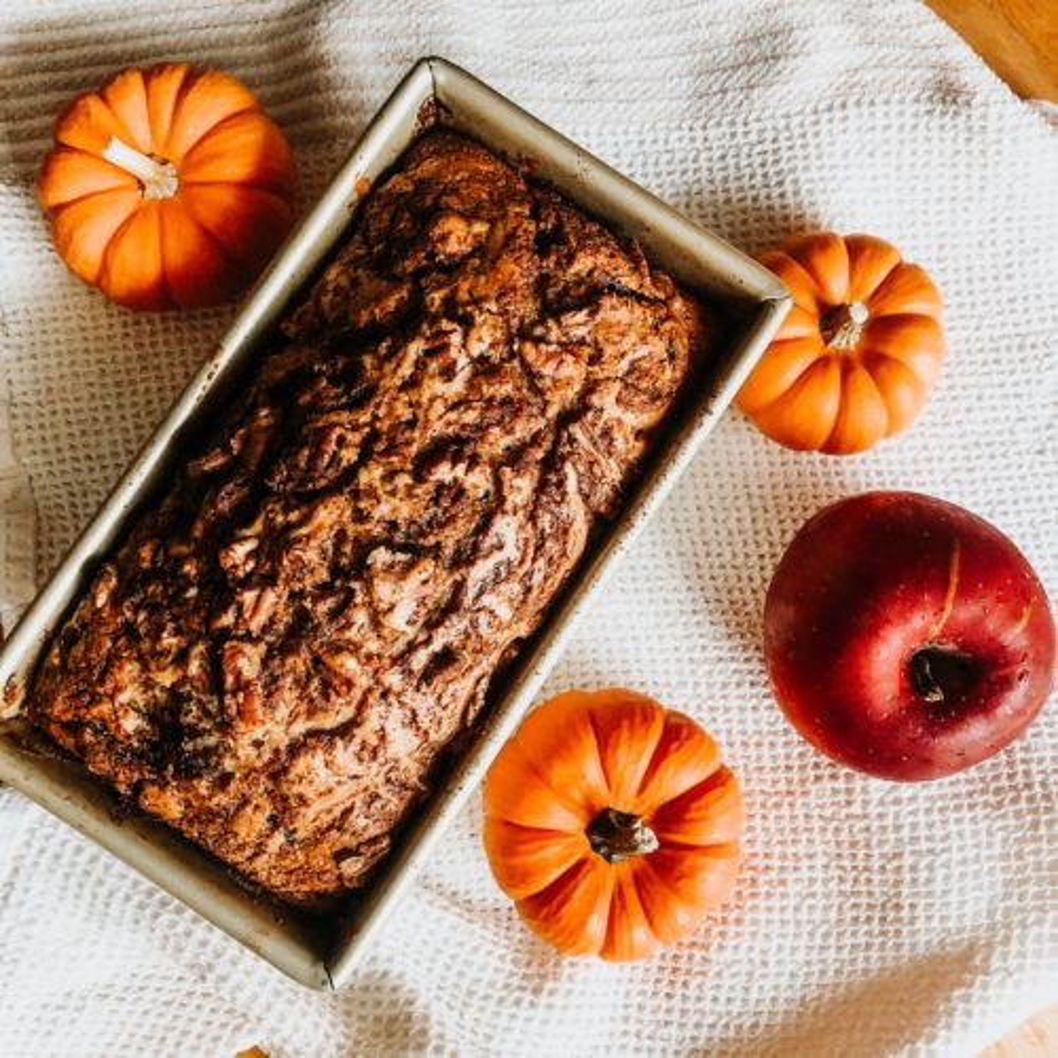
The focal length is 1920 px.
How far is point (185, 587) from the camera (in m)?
0.52
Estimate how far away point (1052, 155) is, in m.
0.64
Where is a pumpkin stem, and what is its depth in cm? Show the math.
Location: (144, 170)
Endpoints: (106, 144), (174, 191)
Span in pixels = sqrt((174 - 106)^2 + (191 - 144)^2) = 83 px
Actual span: about 2.5 cm
Distance from the camera = focal length * actual span / span in pixels = 1920 * 2.5 / 83 = 57.8 cm
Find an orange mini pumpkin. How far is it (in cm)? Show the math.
Location: (612, 824)
Endpoints: (559, 695), (661, 946)
Span in pixels = sqrt((661 - 559)^2 + (946 - 695)^2) = 271 px
Actual span: about 8.3 cm
Distance from the camera = focal length * actual span / span in pixels = 1920 * 8.3 / 271 = 58.8 cm
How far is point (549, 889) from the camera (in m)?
0.59
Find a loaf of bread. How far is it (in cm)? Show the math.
Location: (373, 525)
Endpoints: (170, 824), (582, 214)
Span in pixels = sqrt((582 - 170)^2 + (824 - 214)^2) = 736 px
Actual span: about 19.9 cm
Distance from the camera = focal length * actual span / span in pixels = 1920 * 19.9 / 736 = 51.9 cm
